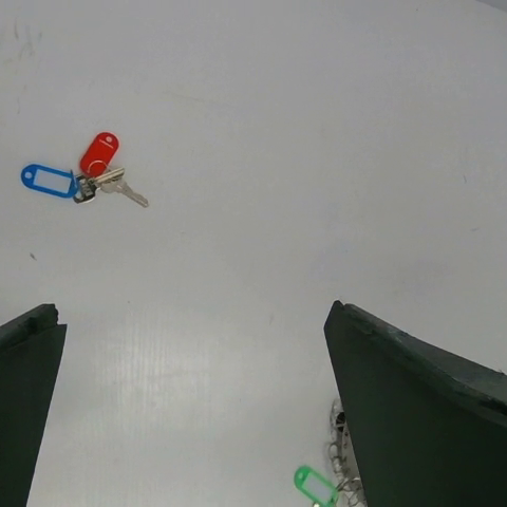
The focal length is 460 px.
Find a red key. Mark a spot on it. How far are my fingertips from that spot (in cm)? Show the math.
Where the fingertips would meet: at (200, 315), depth ≈ 14.9 cm
Red key: at (100, 152), depth ≈ 41.6 cm
Ahead = object depth − fingertip depth = 41.6 − 14.9 = 26.7 cm
Right of the fingertips ≈ -9.3 cm
Down from the fingertips ≈ -11.4 cm
Straight-line distance = √(ahead² + right² + down²) = √(26.7² + (-9.3)² + (-11.4)²) = 30.5 cm
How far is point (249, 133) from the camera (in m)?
0.482
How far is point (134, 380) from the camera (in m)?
0.392
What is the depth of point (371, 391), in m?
0.111
